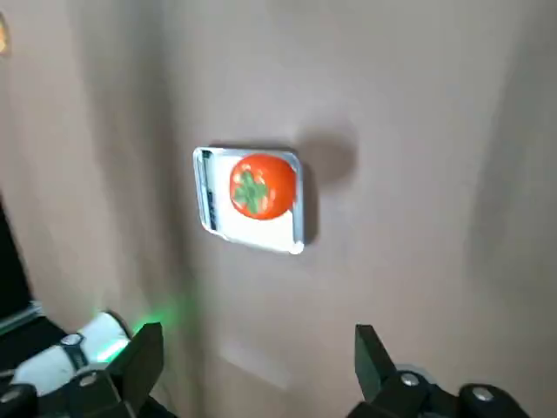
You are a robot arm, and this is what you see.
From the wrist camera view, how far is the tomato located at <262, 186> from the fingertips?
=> approx. 24.8 cm
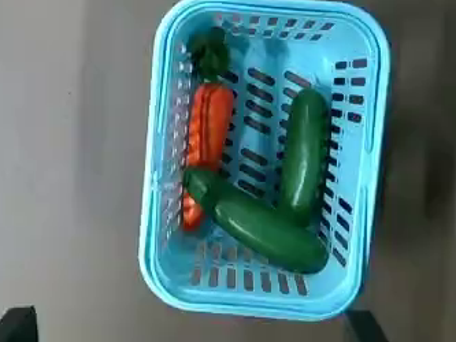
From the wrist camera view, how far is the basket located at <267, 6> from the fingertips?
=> approx. 33.0 cm
